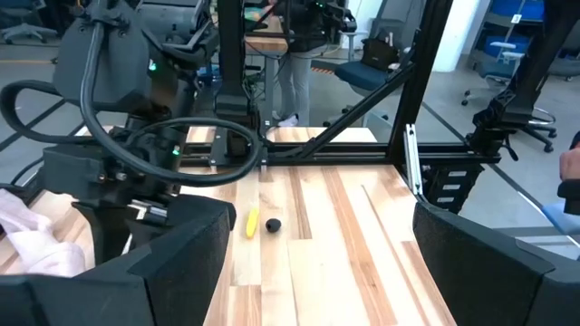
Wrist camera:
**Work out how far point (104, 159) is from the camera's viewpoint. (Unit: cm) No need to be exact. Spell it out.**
twenty-one centimetres

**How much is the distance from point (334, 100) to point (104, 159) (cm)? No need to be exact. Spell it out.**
three hundred two centimetres

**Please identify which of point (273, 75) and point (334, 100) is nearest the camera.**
point (273, 75)

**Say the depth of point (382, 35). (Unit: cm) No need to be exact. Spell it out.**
two hundred forty centimetres

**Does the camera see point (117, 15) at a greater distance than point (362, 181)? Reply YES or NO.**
NO

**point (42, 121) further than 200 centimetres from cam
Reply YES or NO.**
YES

